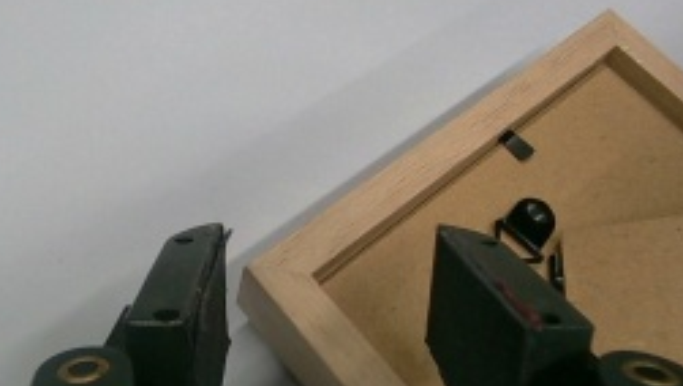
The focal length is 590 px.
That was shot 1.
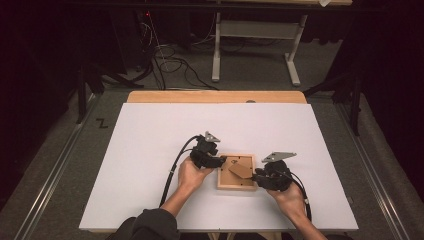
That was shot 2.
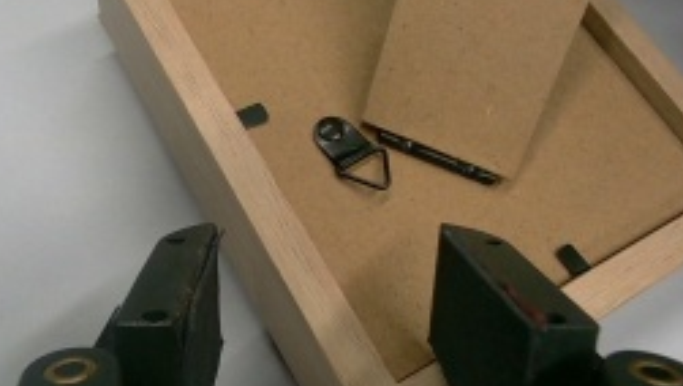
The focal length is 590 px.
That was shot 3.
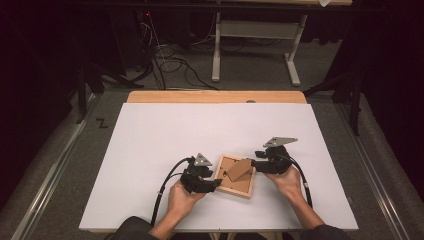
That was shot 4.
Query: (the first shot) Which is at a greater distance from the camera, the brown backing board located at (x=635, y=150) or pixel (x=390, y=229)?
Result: Farther: the brown backing board located at (x=635, y=150)
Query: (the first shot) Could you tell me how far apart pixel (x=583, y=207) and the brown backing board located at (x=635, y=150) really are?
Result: Around 0.022 meters.
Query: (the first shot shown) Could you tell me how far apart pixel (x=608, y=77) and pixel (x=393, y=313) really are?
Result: Estimated: 0.090 meters.
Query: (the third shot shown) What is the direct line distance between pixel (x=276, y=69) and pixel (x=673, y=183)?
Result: About 0.103 meters.
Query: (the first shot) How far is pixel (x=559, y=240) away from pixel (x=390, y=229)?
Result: Just about 0.040 meters.
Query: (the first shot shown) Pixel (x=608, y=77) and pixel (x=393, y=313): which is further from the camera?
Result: pixel (x=608, y=77)
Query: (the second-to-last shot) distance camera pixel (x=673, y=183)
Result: About 0.159 meters from the camera.
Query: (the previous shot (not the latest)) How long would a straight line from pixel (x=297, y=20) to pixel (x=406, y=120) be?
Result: Somewhere around 0.036 meters.
